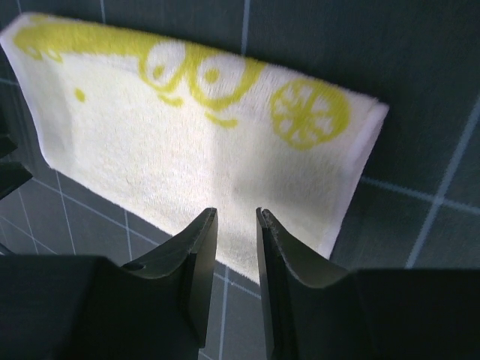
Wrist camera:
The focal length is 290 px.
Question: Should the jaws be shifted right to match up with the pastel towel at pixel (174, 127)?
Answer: No.

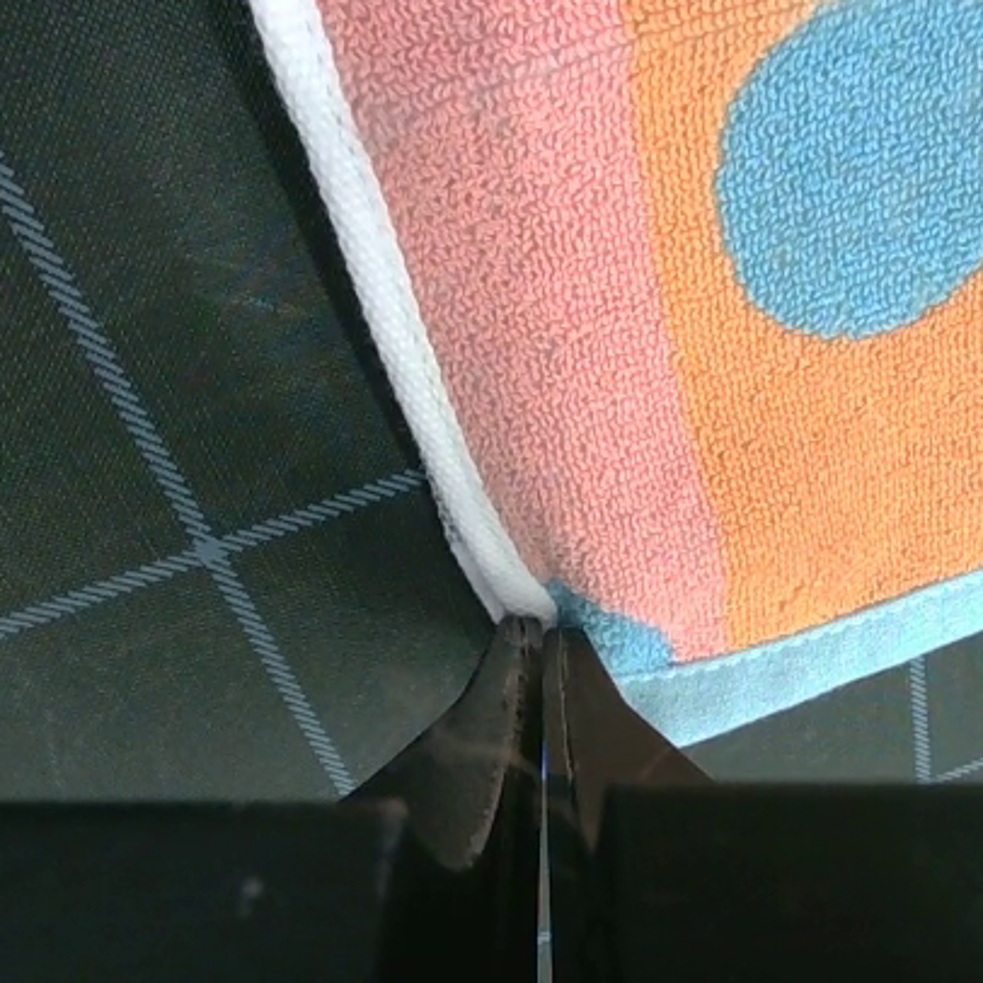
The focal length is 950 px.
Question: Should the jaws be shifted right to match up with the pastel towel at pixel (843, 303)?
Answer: Yes.

